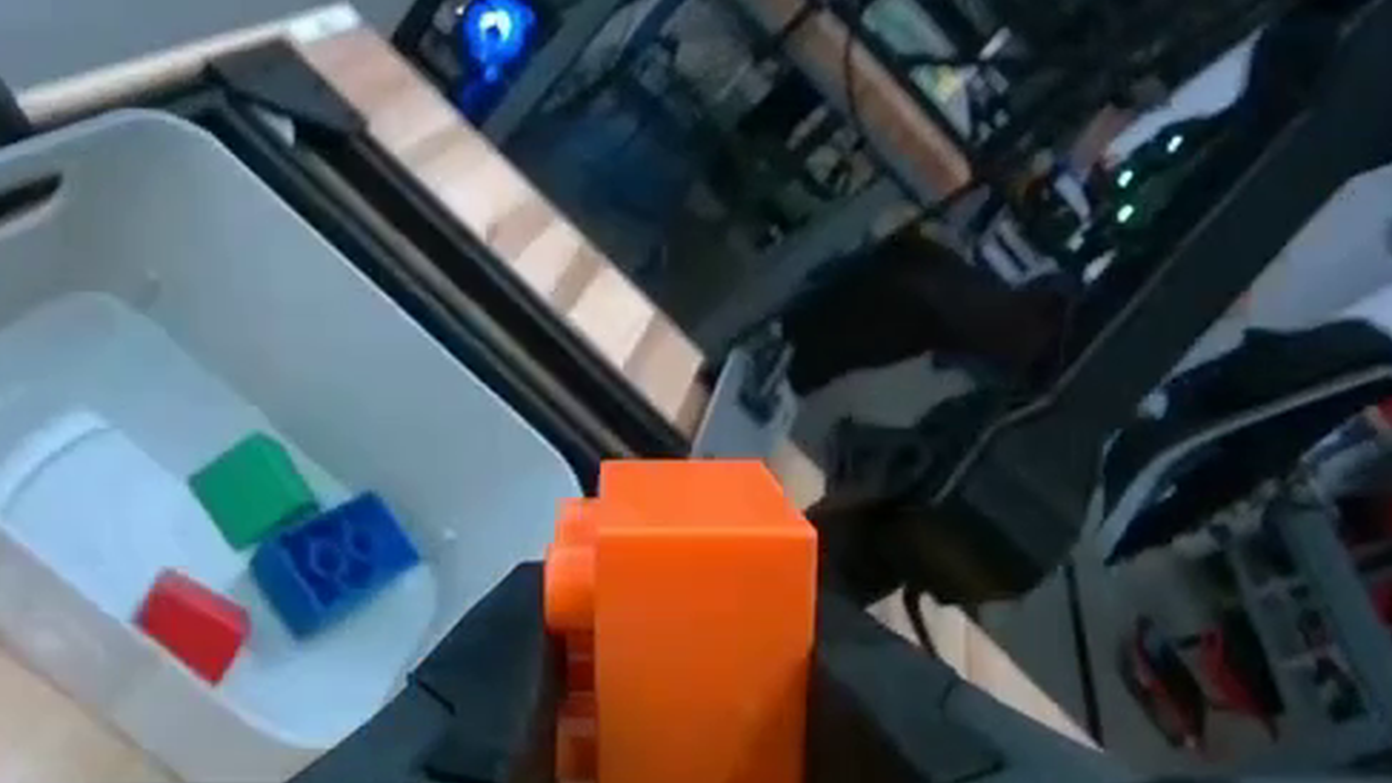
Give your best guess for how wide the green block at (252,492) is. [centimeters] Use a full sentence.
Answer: The true width of the green block at (252,492) is 3.2 cm.
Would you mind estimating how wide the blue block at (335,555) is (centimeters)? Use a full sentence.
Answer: The blue block at (335,555) has a width of 3.3 cm.
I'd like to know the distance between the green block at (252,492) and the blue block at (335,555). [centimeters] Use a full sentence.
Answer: The straight-line distance between the green block at (252,492) and the blue block at (335,555) is 3.5 cm.
